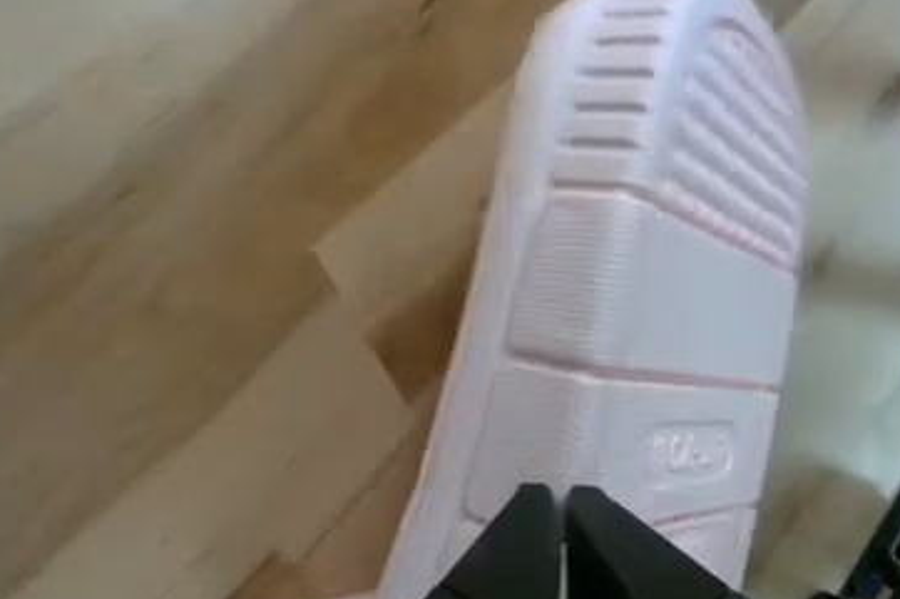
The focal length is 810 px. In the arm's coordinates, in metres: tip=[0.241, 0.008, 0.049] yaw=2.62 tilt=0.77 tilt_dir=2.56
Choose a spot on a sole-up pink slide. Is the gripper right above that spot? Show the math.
Sole-up pink slide: at (620, 359)
Spot straight below the gripper: (287, 380)
Error right in the picture ~ 0.030 m
Error up in the picture ~ 0.012 m
Picture right, in the arm's axes = (cos(yaw), sin(yaw)) = (cos(2.62), sin(2.62)) = (-0.867, 0.498)
Picture up, in the arm's axes = (-sin(yaw), cos(yaw)) = (-0.498, -0.867)
Move = error right * picture right + error up * picture up = 0.030 * (-0.867, 0.498) + 0.012 * (-0.498, -0.867) = (-0.032, 0.005) m
Target = tip + move = (0.241, 0.008) + (-0.032, 0.005) = (0.209, 0.013) m
Length of the move = sqrt((-0.032)**2 + 0.005**2) = 0.032 m
Lined up (within 0.02 m)? 0.032 >= 0.02, so no
